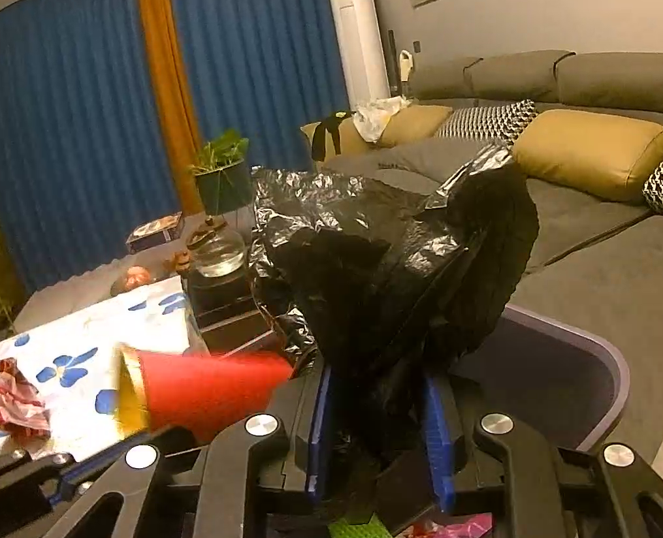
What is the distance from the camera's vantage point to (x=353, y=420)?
0.106 metres

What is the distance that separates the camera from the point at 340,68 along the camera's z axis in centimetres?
307.9

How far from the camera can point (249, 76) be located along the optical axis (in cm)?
291.5

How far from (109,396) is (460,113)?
6.859 ft

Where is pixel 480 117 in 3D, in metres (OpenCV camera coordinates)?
(0.705, -0.731, 1.749)

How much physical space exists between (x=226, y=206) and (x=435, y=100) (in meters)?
1.762

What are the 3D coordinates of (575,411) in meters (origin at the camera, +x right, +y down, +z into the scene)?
(0.136, 0.084, 0.189)

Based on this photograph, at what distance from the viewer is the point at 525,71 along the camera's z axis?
1.603 meters

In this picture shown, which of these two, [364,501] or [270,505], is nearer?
[270,505]

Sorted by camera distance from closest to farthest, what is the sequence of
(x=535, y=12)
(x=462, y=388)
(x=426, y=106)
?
(x=462, y=388) < (x=535, y=12) < (x=426, y=106)

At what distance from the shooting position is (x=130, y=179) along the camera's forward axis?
112.32 inches

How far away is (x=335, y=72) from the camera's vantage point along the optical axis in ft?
10.254

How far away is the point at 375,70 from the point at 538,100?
1.647m

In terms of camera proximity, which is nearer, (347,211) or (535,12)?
(347,211)

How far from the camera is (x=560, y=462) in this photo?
0.219 ft

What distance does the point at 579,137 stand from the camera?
3.913ft

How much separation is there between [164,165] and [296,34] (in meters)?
1.501

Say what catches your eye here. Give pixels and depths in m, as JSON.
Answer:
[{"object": "crumpled black plastic bag", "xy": [381, 254], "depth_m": 0.092}, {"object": "cup", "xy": [204, 392], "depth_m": 0.142}, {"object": "bin", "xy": [603, 366], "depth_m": 0.165}, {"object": "grey sofa", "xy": [609, 215], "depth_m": 1.013}]
